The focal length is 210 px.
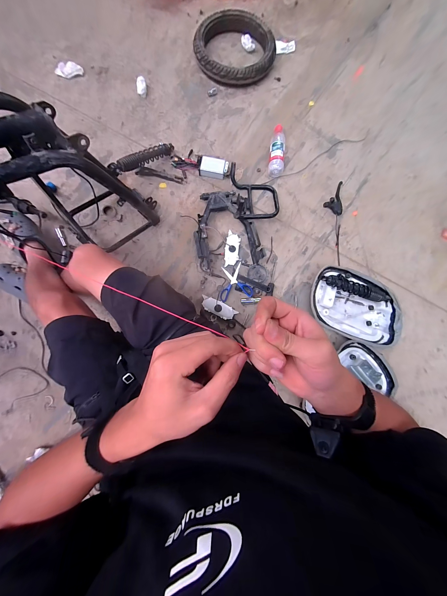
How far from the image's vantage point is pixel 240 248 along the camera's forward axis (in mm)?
848

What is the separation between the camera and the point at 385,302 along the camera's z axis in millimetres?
798

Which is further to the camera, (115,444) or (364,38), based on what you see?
(364,38)

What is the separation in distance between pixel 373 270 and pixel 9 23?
196.5cm

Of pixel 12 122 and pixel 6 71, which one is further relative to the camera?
pixel 6 71

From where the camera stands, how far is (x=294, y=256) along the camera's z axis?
0.853 meters

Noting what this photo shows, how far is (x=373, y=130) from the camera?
907mm

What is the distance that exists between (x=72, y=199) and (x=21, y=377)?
70.3 cm

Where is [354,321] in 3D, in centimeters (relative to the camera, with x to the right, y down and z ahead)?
(49.8, 8.7, 78.3)

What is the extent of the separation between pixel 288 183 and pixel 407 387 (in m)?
0.926

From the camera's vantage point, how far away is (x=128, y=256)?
0.811m

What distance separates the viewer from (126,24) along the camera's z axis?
37.73 inches

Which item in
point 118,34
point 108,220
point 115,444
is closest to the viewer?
point 115,444

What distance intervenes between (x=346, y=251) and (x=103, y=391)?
0.949 metres

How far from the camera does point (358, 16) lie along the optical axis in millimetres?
963

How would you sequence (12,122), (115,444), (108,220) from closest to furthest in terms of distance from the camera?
(115,444)
(12,122)
(108,220)

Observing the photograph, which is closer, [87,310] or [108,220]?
[87,310]

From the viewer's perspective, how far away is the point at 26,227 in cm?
73.2

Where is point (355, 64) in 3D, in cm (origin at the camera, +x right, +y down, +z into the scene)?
(59.9, -106.1, 93.9)

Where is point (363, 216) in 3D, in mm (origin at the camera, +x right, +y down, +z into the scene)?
(584, -340, 865)

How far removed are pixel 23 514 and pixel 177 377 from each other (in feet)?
0.748

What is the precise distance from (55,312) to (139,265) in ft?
1.282

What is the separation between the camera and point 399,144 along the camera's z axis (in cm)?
89.3
